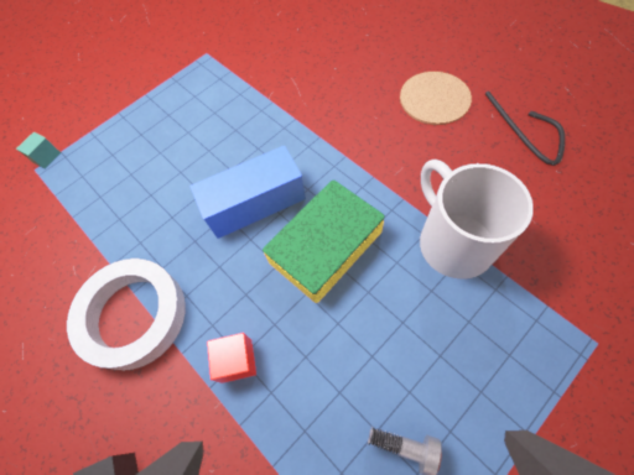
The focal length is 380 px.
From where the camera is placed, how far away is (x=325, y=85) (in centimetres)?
53.3

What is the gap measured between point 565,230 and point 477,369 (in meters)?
0.19

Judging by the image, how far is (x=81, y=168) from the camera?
0.50 metres

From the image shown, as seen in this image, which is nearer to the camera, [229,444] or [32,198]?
[229,444]

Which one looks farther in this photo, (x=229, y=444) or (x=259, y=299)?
(x=259, y=299)

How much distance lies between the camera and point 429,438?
317mm

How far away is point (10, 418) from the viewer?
0.37 metres

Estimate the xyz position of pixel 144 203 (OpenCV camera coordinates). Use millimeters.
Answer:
(-212, -42, 466)

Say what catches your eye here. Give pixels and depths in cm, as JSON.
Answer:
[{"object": "sponge", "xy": [325, 240], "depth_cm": 38.7}, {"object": "mug", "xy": [477, 213], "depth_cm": 41.2}, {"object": "bolt", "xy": [410, 449], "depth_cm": 31.5}, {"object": "coaster", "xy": [435, 98], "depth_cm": 50.4}, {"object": "block", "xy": [230, 358], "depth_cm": 34.5}]

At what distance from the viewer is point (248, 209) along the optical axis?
1.370ft

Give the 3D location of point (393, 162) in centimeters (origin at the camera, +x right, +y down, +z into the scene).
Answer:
(9.4, -9.2, 46.9)

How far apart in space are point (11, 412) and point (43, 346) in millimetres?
64

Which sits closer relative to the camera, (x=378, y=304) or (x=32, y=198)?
(x=378, y=304)

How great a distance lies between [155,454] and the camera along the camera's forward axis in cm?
34.7

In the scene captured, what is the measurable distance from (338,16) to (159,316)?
513 millimetres

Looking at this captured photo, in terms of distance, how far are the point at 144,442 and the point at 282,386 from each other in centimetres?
13.6

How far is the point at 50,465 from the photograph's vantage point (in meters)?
0.35

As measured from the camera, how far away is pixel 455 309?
385 millimetres
